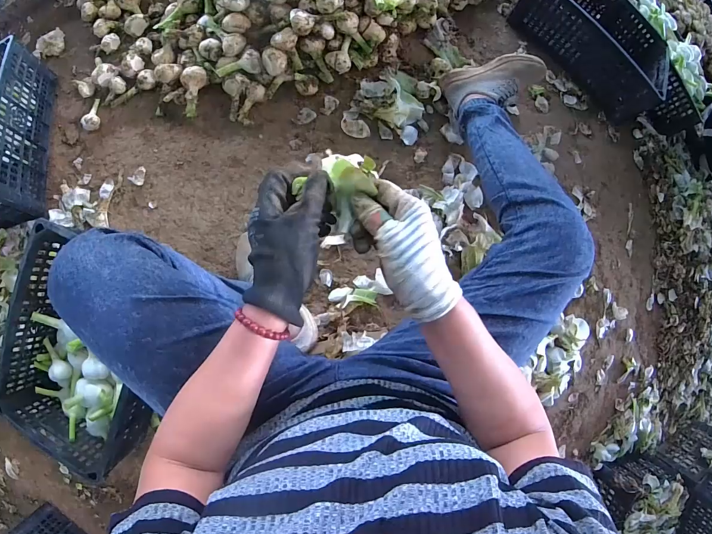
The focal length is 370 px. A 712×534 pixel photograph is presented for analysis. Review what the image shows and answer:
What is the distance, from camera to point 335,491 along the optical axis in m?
0.219

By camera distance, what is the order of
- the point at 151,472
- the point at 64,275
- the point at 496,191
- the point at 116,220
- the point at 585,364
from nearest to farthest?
the point at 151,472 → the point at 64,275 → the point at 496,191 → the point at 116,220 → the point at 585,364

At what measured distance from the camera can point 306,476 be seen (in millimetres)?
239

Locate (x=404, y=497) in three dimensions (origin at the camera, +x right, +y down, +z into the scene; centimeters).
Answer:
(4.2, 15.3, 21.3)

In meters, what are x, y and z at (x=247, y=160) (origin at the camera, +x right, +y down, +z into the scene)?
(-0.225, -0.230, 0.738)

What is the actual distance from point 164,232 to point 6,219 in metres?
0.424

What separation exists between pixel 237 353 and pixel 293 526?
176 millimetres

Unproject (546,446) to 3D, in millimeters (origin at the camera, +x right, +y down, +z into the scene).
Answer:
(197, 166, 291)

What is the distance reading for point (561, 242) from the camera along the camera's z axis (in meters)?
0.478

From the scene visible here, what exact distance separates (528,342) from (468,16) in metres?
0.848

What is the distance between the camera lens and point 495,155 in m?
0.614

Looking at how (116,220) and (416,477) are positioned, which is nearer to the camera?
(416,477)

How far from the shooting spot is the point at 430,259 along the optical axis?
1.073ft

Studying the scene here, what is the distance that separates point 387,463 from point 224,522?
127 millimetres

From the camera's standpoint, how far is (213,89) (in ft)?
2.348

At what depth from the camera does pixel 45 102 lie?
2.092 feet

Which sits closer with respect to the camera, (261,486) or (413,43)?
(261,486)

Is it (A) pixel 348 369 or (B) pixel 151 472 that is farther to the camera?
(A) pixel 348 369

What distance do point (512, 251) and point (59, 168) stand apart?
1010 mm

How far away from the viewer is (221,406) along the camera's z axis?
0.311 metres

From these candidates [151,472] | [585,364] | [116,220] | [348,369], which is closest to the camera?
[151,472]

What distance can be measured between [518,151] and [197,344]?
0.605 metres

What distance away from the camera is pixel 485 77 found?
2.266 ft
